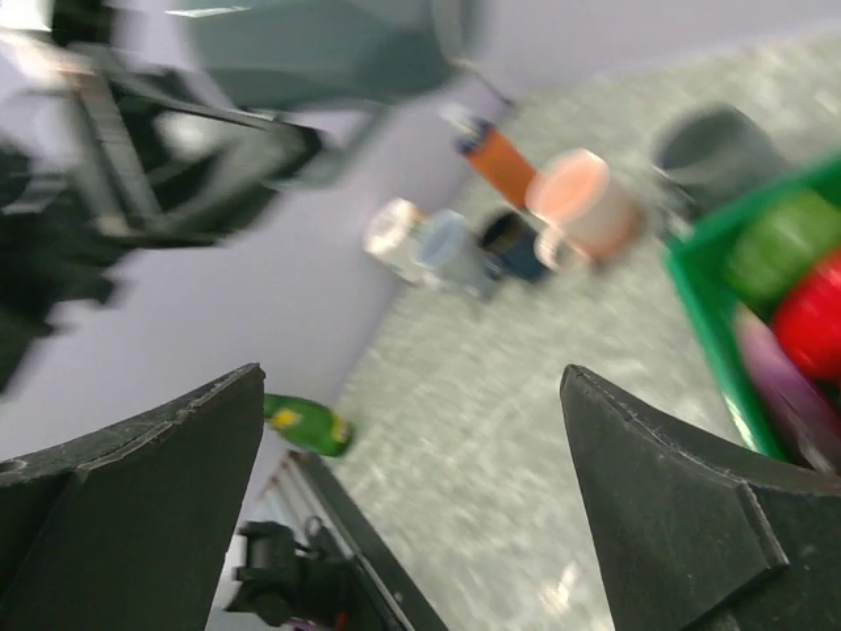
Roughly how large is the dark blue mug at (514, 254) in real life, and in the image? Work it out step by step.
Physical size ~ 8.5 cm
Endpoints: (498, 214), (524, 279)
Size in the image = sqrt((524 - 498)**2 + (279 - 214)**2) = 70 px
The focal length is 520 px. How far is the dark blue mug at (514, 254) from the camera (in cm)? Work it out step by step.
Distance = focal length * physical size / size in the image = 520 * 8.5 / 70 = 63.1 cm
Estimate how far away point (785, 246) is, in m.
0.370
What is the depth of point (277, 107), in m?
0.230
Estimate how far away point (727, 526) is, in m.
0.065
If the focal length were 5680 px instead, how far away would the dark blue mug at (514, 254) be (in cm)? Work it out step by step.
Distance = focal length * physical size / size in the image = 5680 * 8.5 / 70 = 689.7 cm
